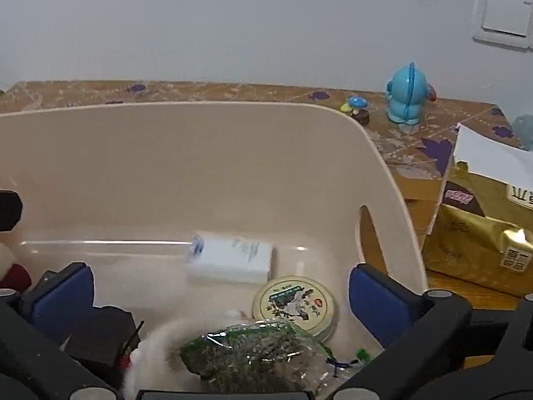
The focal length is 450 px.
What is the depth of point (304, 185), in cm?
30.5
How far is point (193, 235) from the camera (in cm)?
33.9
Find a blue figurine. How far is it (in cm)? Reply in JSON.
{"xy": [408, 95], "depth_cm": 47.2}
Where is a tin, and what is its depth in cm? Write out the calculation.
Position in the image: (294, 305)
Endpoints: (259, 291), (336, 317)
Apparent size = √((336 - 259)² + (317 - 291)²) = 81 px
Real size ≈ 5.1 cm
Depth = focal length × real size / apparent size = 450 × 5.1 / 81 = 28.3 cm
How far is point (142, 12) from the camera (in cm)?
57.0
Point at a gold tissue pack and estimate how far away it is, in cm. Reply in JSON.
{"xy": [512, 224], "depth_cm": 26.0}
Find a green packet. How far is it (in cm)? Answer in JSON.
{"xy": [261, 355], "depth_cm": 18.6}
